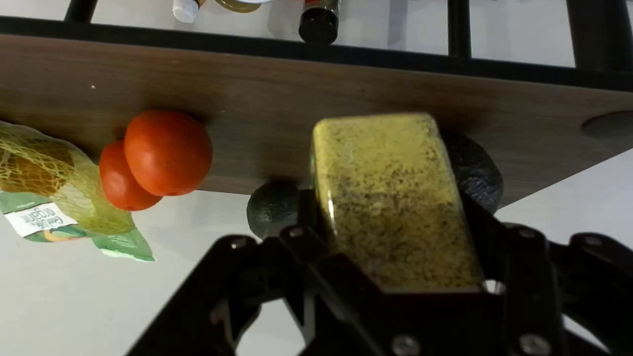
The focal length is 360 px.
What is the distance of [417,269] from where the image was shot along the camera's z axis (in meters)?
0.129

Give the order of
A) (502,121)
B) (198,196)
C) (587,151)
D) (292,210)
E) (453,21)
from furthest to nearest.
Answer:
(198,196) → (453,21) → (292,210) → (587,151) → (502,121)

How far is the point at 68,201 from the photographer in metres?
0.334

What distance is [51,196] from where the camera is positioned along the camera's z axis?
0.325 meters

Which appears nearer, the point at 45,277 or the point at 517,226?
the point at 517,226

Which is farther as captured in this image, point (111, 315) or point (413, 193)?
point (111, 315)

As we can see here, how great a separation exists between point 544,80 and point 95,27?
0.233m

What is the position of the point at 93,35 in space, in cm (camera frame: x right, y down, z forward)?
(-11.7, -7.5, 18.9)

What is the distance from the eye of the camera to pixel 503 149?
0.861 feet

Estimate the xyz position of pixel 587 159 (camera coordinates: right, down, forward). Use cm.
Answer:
(19.6, -1.4, 26.4)

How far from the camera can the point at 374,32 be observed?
676 millimetres

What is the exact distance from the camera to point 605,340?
0.351ft

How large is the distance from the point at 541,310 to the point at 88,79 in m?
0.257

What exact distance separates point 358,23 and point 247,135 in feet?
1.602

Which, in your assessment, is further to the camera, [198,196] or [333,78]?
[198,196]

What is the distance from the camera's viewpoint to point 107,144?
1.106 ft

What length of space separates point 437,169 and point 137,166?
0.195 meters

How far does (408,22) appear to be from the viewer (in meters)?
0.681

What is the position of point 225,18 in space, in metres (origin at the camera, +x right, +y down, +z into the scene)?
(-0.167, -0.288, 0.651)

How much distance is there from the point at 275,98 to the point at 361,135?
9.2cm

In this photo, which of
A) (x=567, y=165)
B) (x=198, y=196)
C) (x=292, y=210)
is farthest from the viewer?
(x=198, y=196)

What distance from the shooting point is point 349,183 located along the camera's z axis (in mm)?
143

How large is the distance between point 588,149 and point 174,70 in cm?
27.3
